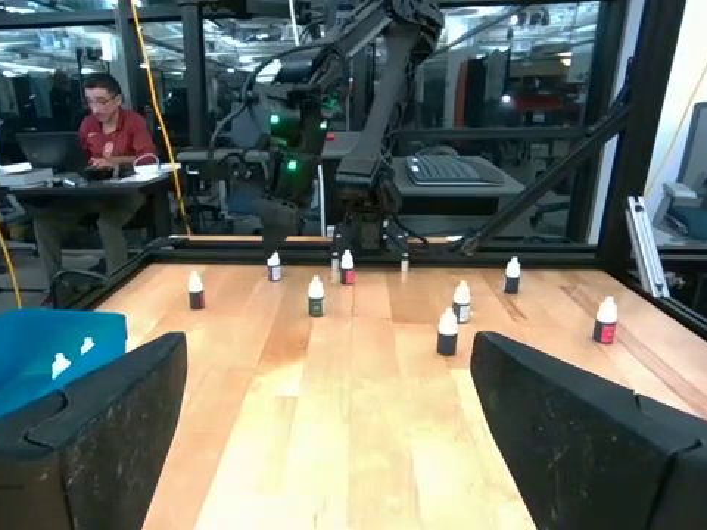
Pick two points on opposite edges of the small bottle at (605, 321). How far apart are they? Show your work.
Real size ≈ 5.0 cm
Endpoints: (602, 343), (610, 297)
Apparent size = √((610 − 602)² + (343 − 297)²) = 47 px
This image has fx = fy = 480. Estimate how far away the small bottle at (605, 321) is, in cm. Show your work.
Depth = focal length × real size ÷ apparent size = 480 × 5.0 ÷ 47 = 51.1 cm
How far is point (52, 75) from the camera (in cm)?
320.9
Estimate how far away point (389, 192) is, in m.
0.715
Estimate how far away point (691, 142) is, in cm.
169.1
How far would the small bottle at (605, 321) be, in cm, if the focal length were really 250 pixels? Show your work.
Depth = focal length × real size ÷ apparent size = 250 × 5.0 ÷ 47 = 26.6 cm
